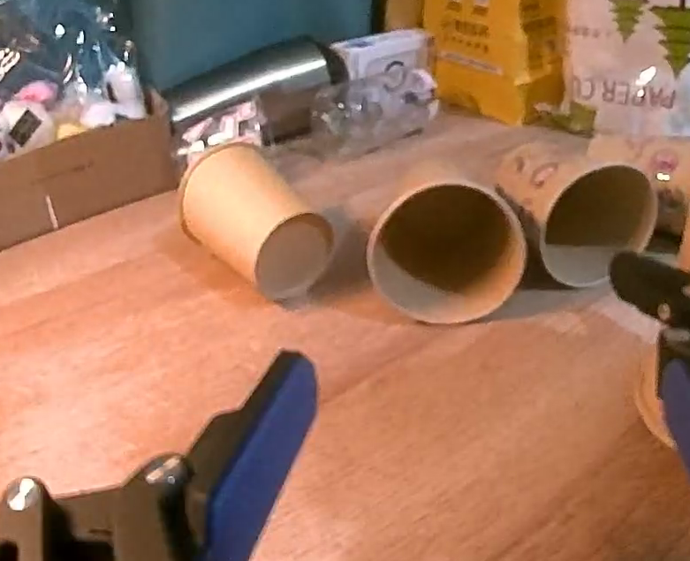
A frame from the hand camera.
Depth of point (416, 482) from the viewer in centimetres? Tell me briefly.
The range from the camera to point (416, 482) is 19.3 cm.
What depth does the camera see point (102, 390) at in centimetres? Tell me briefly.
Point (102, 390) is at a depth of 24.6 cm.
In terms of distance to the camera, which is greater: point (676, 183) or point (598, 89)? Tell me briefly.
Depth comparison of point (676, 183) and point (598, 89): the farther is point (598, 89).
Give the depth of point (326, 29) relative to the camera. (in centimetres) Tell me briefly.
The z-distance from the camera to point (326, 29) is 51.5 cm.
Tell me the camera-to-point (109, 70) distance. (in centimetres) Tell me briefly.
The camera is separated from point (109, 70) by 41.8 cm.
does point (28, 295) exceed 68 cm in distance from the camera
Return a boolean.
False
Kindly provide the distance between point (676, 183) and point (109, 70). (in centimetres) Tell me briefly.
The distance of point (676, 183) from point (109, 70) is about 44.8 cm.
